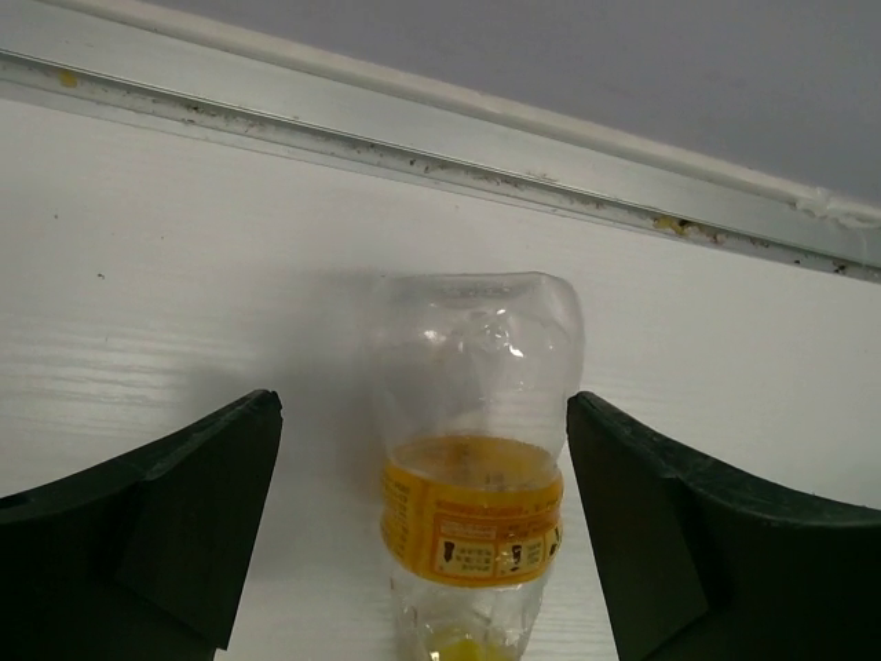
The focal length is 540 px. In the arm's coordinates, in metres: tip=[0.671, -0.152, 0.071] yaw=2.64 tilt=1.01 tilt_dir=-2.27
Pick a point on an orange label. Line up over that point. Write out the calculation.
Orange label: at (472, 501)
Going straight down, the gripper lands at: (389, 394)
Offset right in the picture ≈ 0.013 m
Offset up in the picture ≈ -0.028 m
Picture right, in the arm's axes = (cos(yaw), sin(yaw)) = (cos(2.64), sin(2.64)) = (-0.877, 0.481)
Picture up, in the arm's axes = (-sin(yaw), cos(yaw)) = (-0.481, -0.877)
Move = offset right × picture right + offset up × picture up = 0.013 × (-0.877, 0.481) + (-0.028) × (-0.481, -0.877) = (0.002, 0.031) m
Goal = tip + move = (0.671, -0.152) + (0.002, 0.031) = (0.673, -0.121) m
Length of the move = √(0.002² + 0.031²) = 0.031 m
Lined up before moving (within 0.02 m)? 0.031 ≥ 0.02, so no
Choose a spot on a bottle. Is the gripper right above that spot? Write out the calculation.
Bottle: at (475, 354)
Going straight down, the gripper lands at: (389, 394)
Offset right in the picture ≈ 0.032 m
Offset up in the picture ≈ 0.014 m
Picture right, in the arm's axes = (cos(yaw), sin(yaw)) = (cos(2.64), sin(2.64)) = (-0.877, 0.481)
Picture up, in the arm's axes = (-sin(yaw), cos(yaw)) = (-0.481, -0.877)
Move = offset right × picture right + offset up × picture up = 0.032 × (-0.877, 0.481) + 0.014 × (-0.481, -0.877) = (-0.035, 0.003) m
Goal = tip + move = (0.671, -0.152) + (-0.035, 0.003) = (0.636, -0.149) m
Length of the move = √((-0.035)² + 0.003²) = 0.035 m
Lined up (within 0.02 m)? 0.035 ≥ 0.02, so no
